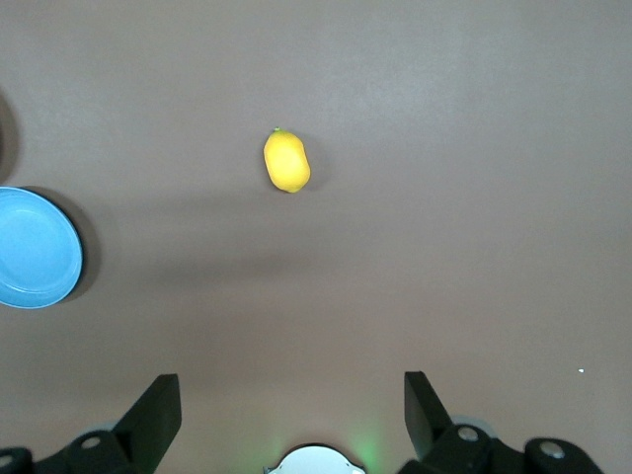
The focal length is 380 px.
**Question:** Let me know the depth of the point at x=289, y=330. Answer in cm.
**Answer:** About 64.4 cm

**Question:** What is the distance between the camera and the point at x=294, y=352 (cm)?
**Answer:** About 65.5 cm

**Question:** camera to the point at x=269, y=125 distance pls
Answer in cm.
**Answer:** About 56.2 cm

